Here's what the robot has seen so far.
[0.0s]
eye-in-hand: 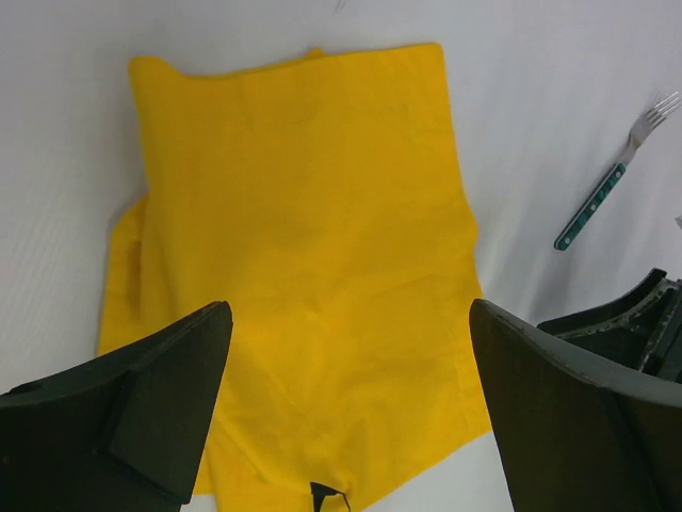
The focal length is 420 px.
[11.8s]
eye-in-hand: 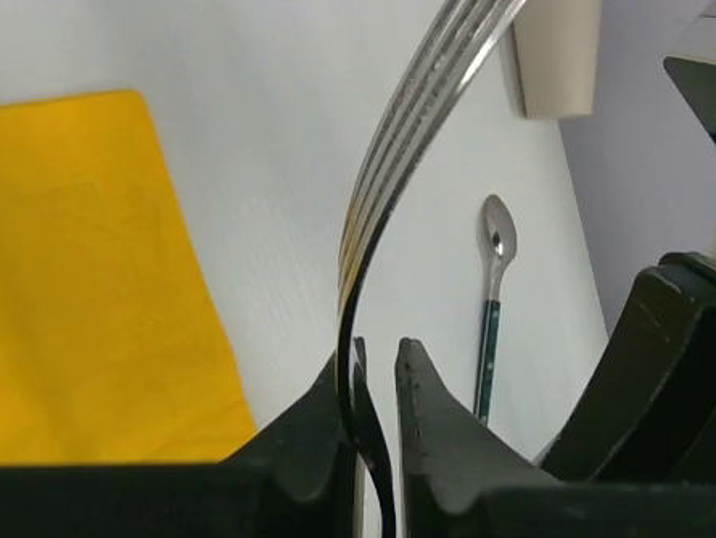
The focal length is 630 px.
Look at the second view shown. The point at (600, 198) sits 0.702 metres from the camera.
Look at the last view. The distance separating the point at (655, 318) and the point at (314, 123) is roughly 0.336 metres.
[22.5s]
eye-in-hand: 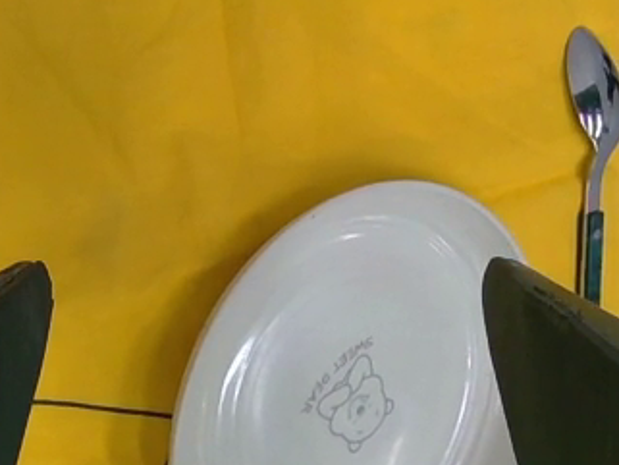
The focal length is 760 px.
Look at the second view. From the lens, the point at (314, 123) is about 0.437 metres away.
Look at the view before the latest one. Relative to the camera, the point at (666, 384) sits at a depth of 0.128 metres.
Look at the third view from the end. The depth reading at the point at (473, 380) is 0.408 metres.
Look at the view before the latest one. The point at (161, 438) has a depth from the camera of 0.354 metres.
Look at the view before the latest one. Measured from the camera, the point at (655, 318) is 0.135 metres away.
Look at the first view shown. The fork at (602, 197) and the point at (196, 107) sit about 0.404 metres from each other.
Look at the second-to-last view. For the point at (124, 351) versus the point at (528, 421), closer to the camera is the point at (124, 351).
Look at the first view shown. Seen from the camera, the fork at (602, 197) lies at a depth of 0.434 metres.
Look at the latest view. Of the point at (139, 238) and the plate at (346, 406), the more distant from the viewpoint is the plate at (346, 406).
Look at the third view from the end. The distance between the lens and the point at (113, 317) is 0.280 metres.
